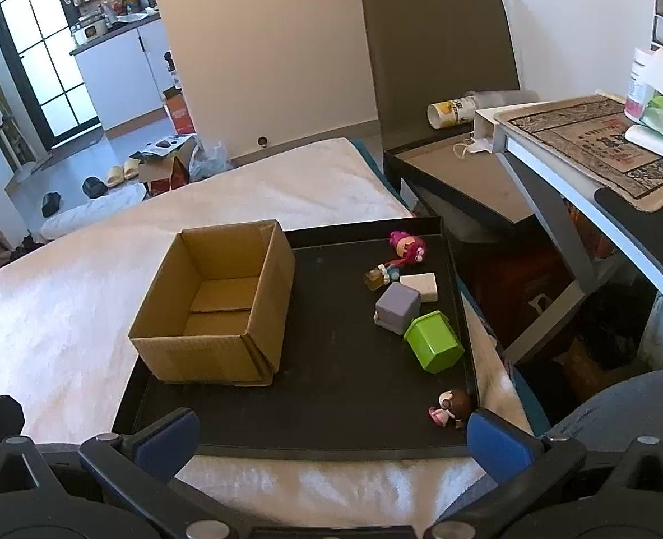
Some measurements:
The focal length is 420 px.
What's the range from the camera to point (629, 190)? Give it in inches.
around 11.2 in

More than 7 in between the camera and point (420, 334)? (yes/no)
yes

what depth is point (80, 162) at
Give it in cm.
around 247.1 cm

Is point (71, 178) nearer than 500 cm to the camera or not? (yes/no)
yes

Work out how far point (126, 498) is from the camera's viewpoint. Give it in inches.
around 2.3 in

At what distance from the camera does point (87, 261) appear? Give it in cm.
around 75.4 cm

